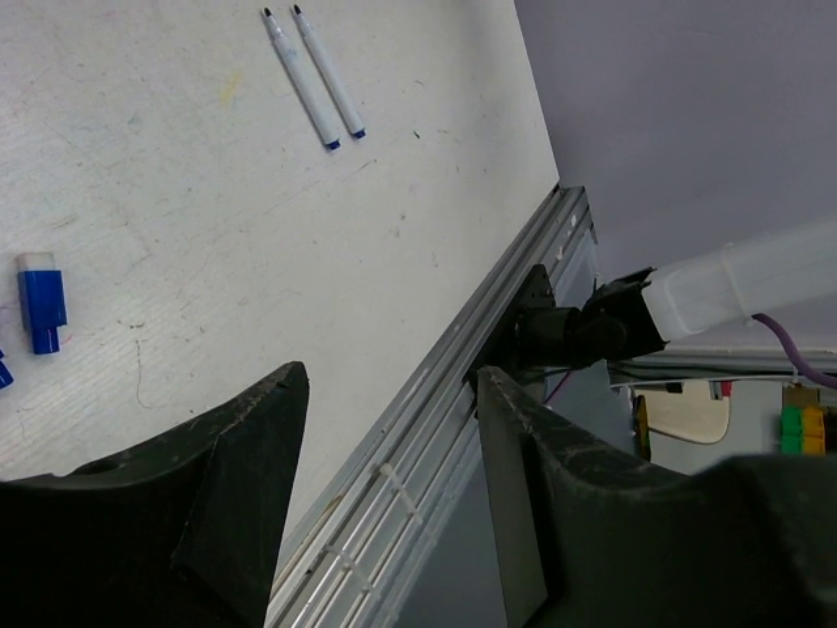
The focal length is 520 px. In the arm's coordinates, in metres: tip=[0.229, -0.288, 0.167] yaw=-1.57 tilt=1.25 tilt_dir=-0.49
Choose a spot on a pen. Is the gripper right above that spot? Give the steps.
Pen: pixel (321, 58)
Where the gripper would land: (136, 375)
Gap right in the image ≈ 0.096 m
Gap up in the image ≈ 0.202 m
Image right, in the arm's axes = (cos(yaw), sin(yaw)) = (cos(-1.57), sin(-1.57)) = (0.001, -1.000)
Image up, in the arm's axes = (-sin(yaw), cos(yaw)) = (1.000, 0.001)
Move = gap right * image right + gap up * image up = 0.096 * (0.001, -1.000) + 0.202 * (1.000, 0.001) = (0.202, -0.096) m
Goal = tip + move = (0.229, -0.288) + (0.202, -0.096) = (0.431, -0.384) m
Distance to move = sqrt(0.202^2 + (-0.096)^2) = 0.224 m
Lined up (within 0.02 m)? 0.224 >= 0.02, so no
